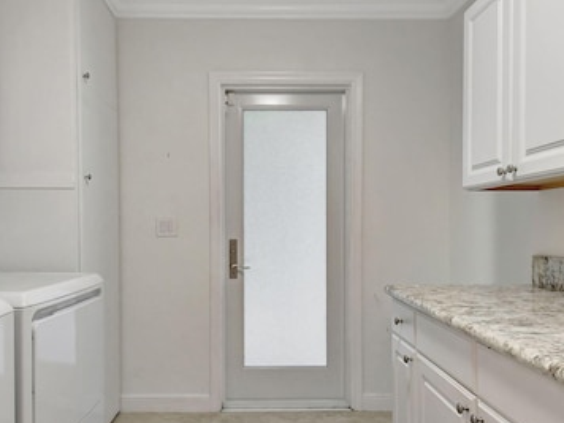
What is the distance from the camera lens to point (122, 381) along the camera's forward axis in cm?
285

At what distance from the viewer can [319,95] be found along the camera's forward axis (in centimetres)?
310

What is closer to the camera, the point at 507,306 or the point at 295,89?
the point at 507,306

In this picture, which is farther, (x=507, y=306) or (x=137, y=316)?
(x=137, y=316)

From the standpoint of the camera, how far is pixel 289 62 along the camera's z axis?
3.02m

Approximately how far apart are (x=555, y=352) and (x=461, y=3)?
2497 millimetres

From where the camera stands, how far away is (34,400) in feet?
4.93

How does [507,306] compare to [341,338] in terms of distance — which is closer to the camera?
[507,306]

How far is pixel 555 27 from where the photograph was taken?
1500 millimetres

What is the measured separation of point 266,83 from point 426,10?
1087mm

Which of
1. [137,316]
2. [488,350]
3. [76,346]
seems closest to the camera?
[488,350]

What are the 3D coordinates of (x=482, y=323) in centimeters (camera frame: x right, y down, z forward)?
(53, 30, 125)

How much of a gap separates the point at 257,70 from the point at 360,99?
0.67 metres

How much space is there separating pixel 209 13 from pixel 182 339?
2.04m

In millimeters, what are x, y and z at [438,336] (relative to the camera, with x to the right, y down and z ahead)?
(509, 413, 1528)

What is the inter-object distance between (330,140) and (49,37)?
169 centimetres

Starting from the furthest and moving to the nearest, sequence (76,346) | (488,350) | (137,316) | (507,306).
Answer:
(137,316)
(76,346)
(507,306)
(488,350)

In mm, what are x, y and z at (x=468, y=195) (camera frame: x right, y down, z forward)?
(1076, -82, 2789)

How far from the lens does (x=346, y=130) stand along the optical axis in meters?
3.08

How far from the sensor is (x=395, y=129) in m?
3.04

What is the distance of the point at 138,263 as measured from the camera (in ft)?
9.47

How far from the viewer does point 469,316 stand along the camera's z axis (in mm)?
1359

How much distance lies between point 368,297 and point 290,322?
0.53 metres
